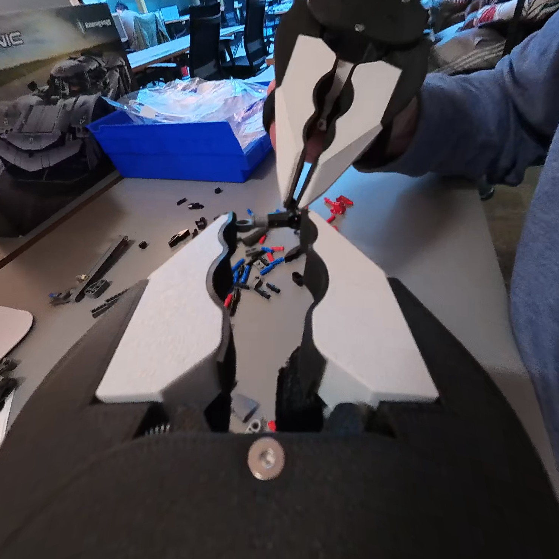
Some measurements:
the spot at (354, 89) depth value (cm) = 15.8
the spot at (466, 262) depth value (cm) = 30.1
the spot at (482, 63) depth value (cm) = 146.8
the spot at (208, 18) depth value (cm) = 186.2
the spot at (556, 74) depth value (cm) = 26.5
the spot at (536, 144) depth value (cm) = 32.2
